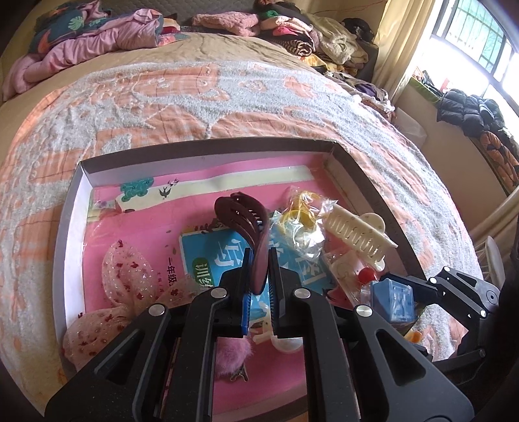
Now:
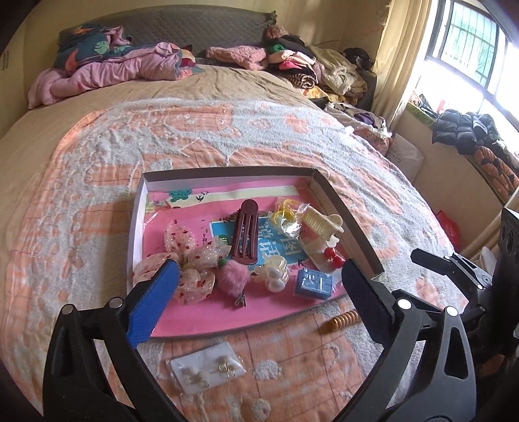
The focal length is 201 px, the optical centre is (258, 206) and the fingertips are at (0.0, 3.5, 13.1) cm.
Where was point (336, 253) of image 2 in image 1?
[374, 272]
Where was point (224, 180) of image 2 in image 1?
[202, 160]
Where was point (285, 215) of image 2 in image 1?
[301, 217]
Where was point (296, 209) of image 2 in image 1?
[317, 209]
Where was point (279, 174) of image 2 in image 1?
[284, 149]
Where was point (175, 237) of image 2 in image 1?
[120, 272]
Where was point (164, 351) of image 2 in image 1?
out of view
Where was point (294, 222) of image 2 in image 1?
[314, 229]
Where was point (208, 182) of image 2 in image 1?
[178, 166]
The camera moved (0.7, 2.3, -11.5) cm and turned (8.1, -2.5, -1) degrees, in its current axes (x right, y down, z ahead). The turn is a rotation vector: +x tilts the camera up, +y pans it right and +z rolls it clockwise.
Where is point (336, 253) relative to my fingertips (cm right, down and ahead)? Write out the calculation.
Match in image 1: (374, 272)
Lens distortion: too large to triangulate
Depth ≈ 25.3 cm
Right of the camera ≈ 10.5 cm
Down from the camera ≈ 6.3 cm
From the fingertips = (right, down, depth) - fingertips = (10.5, 6.3, 25.3) - (0.0, 3.5, 13.1) = (10.5, 2.8, 12.2) cm
Is that point where the fingertips would close? no
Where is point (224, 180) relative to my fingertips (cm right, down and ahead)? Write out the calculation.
Match in image 1: (202, 160)
Lens distortion: too large to triangulate
Depth ≈ 31.6 cm
Right of the camera ≈ -5.5 cm
Down from the camera ≈ -4.2 cm
From the fingertips = (right, down, depth) - fingertips = (-5.5, -4.2, 31.6) - (0.0, 3.5, 13.1) = (-5.5, -7.7, 18.5) cm
Is that point where the fingertips would close? no
